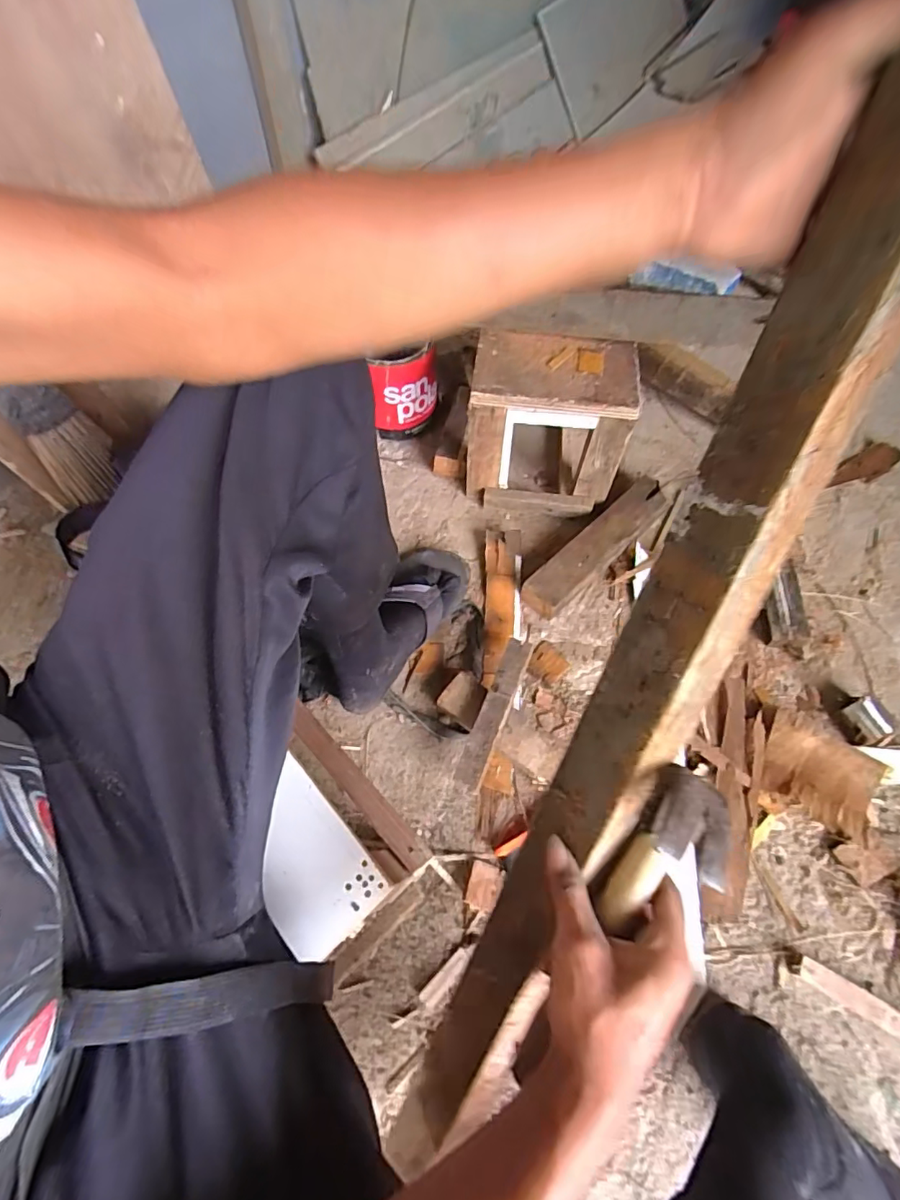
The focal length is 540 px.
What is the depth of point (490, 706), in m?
0.685
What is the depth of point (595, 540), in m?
0.799
